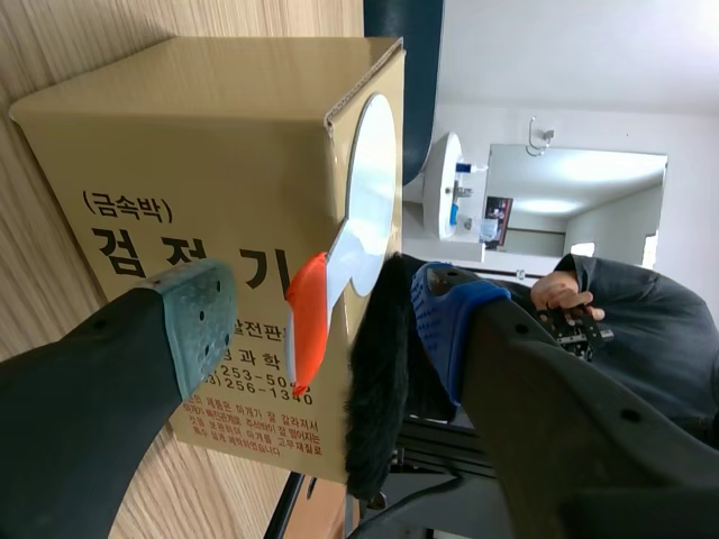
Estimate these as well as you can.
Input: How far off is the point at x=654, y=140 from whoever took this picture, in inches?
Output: 90.4 in
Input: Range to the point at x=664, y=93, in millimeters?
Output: 2094 mm
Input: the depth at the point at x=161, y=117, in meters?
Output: 0.114 m
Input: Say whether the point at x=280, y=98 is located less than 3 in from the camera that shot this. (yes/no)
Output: no
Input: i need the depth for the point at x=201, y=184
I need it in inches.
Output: 4.8 in
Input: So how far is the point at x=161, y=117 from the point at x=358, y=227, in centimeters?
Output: 6.3 cm
